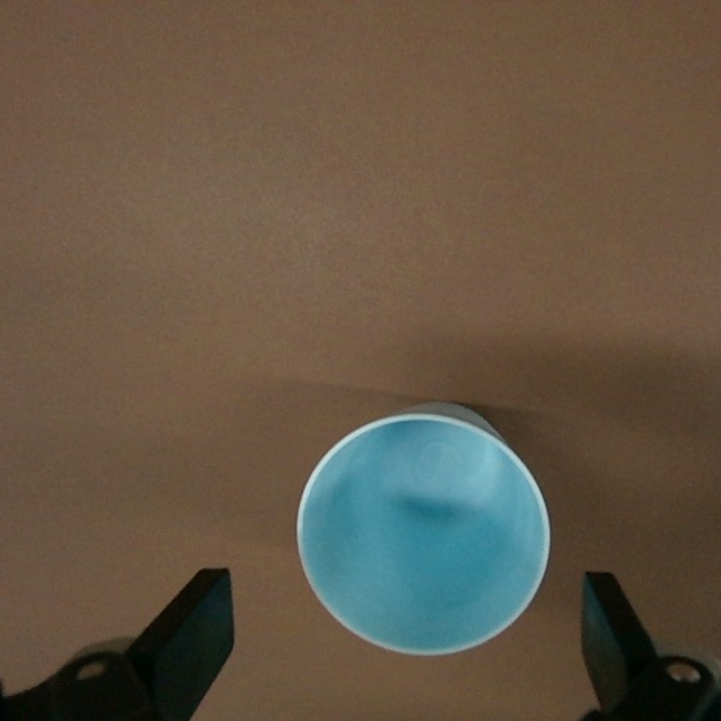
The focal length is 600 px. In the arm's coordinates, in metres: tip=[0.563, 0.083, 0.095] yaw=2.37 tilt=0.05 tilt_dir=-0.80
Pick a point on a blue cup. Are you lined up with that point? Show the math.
Blue cup: at (424, 527)
Going straight down, the gripper lands at: (433, 505)
Offset right in the picture ≈ -0.003 m
Offset up in the picture ≈ -0.008 m
Picture right, in the arm's axes = (cos(yaw), sin(yaw)) = (cos(2.37), sin(2.37)) = (-0.717, 0.697)
Picture up, in the arm's axes = (-sin(yaw), cos(yaw)) = (-0.697, -0.717)
Move = offset right · picture right + offset up · picture up = -0.003 · (-0.717, 0.697) + (-0.008) · (-0.697, -0.717) = (0.008, 0.004) m
New position = tip + move = (0.563, 0.083) + (0.008, 0.004) = (0.571, 0.087) m
Length of the move = √(0.008² + 0.004²) = 0.009 m
Lined up (within 0.02 m)? 0.009 < 0.02, so yes
